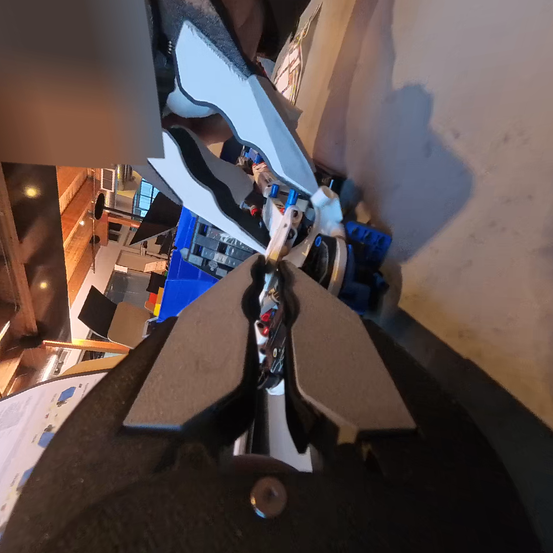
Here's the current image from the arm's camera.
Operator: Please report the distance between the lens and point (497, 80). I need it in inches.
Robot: Around 4.6 inches.
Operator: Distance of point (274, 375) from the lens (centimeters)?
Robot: 15.8 centimeters or so.
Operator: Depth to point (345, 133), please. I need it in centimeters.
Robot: The depth is 22.8 centimeters.
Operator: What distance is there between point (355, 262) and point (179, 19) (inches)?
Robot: It's about 5.4 inches.
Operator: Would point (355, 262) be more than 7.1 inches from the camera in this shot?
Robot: no
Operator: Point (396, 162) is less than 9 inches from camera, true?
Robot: yes
